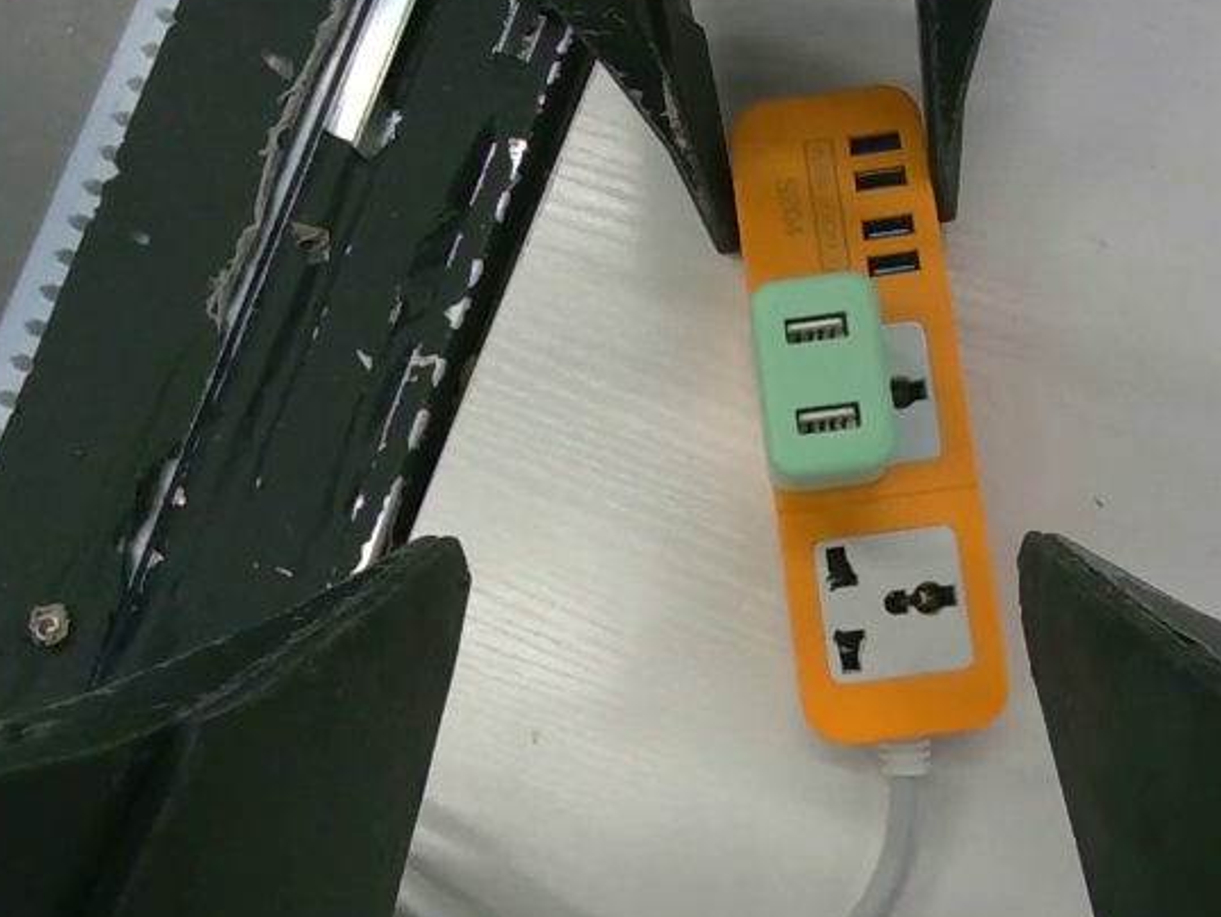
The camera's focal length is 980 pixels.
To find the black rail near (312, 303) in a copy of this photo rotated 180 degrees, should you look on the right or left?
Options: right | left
right
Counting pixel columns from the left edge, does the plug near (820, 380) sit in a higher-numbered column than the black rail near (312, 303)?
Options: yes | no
yes
